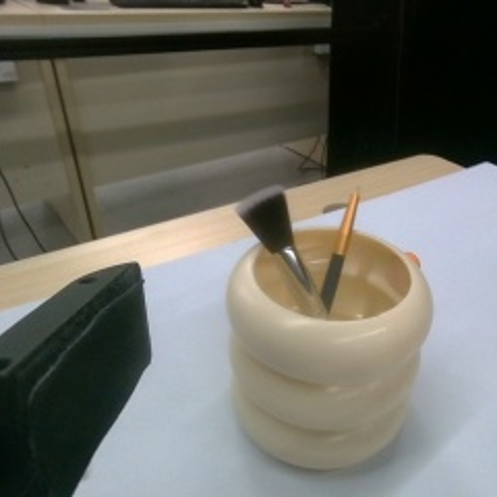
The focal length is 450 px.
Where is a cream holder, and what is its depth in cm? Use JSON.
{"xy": [326, 371], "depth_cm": 19.2}
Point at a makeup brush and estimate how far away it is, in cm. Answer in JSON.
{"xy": [264, 212], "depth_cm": 22.0}
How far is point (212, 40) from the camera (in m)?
1.049
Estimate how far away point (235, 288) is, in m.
0.209
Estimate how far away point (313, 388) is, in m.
0.202
